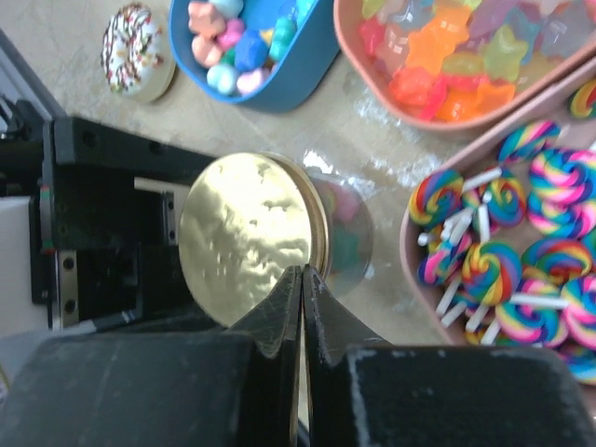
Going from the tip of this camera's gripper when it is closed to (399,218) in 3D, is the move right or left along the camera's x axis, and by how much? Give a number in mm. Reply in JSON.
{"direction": "right", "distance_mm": 51}

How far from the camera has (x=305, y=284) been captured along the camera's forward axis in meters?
0.122

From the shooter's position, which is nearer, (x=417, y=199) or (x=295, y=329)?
(x=295, y=329)

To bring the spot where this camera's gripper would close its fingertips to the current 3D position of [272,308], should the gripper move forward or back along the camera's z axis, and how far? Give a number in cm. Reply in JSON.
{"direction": "back", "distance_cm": 5.1}

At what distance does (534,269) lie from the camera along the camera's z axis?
0.147 meters

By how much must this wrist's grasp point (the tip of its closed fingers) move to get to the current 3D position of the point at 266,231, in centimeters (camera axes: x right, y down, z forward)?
(-1.5, -1.7, 1.1)

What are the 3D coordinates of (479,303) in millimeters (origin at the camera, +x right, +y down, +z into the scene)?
(73, 31, 152)

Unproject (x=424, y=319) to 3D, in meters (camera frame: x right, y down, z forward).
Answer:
(0.062, 0.047, 0.191)

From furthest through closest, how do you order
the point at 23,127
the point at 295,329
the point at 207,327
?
the point at 23,127
the point at 207,327
the point at 295,329

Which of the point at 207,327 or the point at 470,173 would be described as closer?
the point at 470,173

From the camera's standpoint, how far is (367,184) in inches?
8.05

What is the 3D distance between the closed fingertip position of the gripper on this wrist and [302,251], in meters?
0.009

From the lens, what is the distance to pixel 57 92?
0.387m

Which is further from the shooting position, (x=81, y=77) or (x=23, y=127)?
(x=23, y=127)

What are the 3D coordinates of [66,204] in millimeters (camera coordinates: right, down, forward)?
(-108, -11, 164)

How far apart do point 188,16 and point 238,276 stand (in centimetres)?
17.1

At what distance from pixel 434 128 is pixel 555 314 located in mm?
81

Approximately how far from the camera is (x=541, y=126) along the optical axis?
0.448 feet

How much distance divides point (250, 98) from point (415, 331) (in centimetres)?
15.1

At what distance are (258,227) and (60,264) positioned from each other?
0.093m

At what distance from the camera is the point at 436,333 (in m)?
0.188

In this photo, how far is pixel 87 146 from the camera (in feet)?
0.527

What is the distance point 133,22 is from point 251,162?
0.181 metres

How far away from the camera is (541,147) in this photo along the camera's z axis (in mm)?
149

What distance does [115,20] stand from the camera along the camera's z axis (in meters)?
0.273

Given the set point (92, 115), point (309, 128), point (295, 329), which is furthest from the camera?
point (92, 115)

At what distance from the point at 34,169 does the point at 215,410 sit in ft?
0.657
